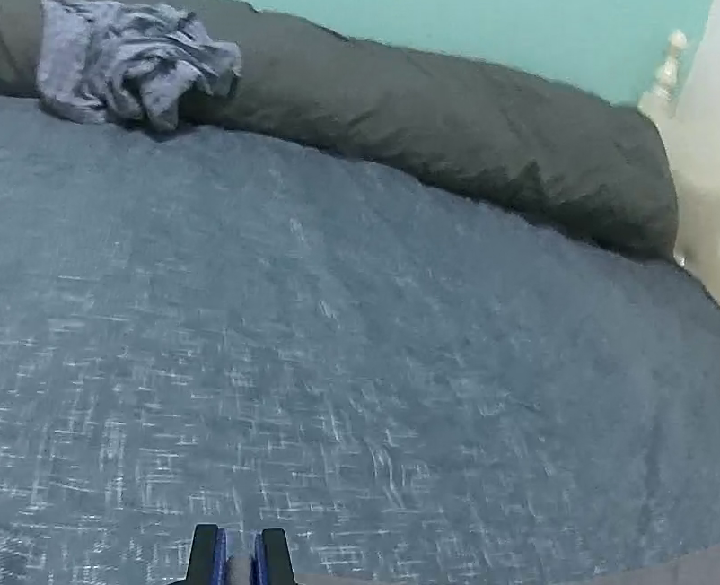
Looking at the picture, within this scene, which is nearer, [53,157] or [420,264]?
[53,157]

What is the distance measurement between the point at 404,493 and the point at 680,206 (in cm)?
118.6

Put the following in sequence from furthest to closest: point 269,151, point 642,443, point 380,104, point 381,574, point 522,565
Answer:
point 380,104 → point 269,151 → point 642,443 → point 522,565 → point 381,574

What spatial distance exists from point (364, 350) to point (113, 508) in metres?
0.221

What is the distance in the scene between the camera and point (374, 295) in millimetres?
472

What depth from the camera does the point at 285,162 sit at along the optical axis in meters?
0.687

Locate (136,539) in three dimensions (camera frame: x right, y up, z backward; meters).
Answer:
(-0.086, -0.096, -0.188)

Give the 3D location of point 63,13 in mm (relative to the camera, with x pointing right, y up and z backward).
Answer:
(-350, 381, -579)

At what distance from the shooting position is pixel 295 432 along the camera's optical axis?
283mm

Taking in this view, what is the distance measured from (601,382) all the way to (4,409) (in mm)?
513

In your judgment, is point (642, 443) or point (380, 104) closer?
point (642, 443)

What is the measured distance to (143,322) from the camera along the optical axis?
31.1 centimetres

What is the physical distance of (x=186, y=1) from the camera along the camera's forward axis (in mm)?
703

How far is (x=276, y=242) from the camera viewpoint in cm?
48.6

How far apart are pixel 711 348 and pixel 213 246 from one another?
824mm

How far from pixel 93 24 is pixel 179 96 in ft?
0.512

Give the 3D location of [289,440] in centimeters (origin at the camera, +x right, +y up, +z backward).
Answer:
(-3.5, -7.5, -27.5)

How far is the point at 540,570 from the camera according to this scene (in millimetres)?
267

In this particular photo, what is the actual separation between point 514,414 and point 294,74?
0.549 meters

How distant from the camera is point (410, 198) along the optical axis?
76.3 cm

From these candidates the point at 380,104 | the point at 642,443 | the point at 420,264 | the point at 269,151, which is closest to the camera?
the point at 642,443

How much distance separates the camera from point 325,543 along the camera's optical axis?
0.747ft

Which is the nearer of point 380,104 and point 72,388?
point 72,388
